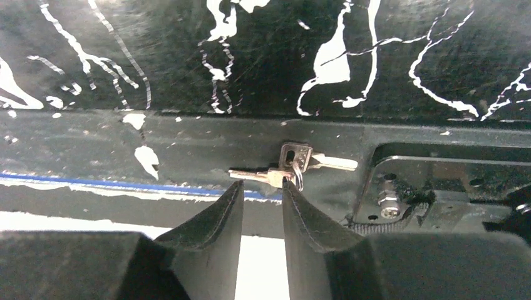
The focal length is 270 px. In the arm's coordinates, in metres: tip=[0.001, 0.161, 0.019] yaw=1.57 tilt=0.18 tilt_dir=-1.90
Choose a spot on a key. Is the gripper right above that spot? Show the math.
Key: at (334, 162)
Where the gripper would land: (255, 170)
Gap right in the image: about 0.042 m
Gap up in the image: about 0.014 m
Image right, in the arm's axes = (cos(yaw), sin(yaw)) = (cos(1.57), sin(1.57)) = (0.001, 1.000)
Image up, in the arm's axes = (-sin(yaw), cos(yaw)) = (-1.000, 0.001)
Move = gap right * image right + gap up * image up = 0.042 * (0.001, 1.000) + 0.014 * (-1.000, 0.001) = (-0.014, 0.042) m
Target = tip + move = (0.001, 0.161) + (-0.014, 0.042) = (-0.013, 0.203) m
Distance to move = sqrt((-0.014)^2 + 0.042^2) = 0.044 m
Lined up (within 0.02 m)? 0.044 >= 0.02, so no
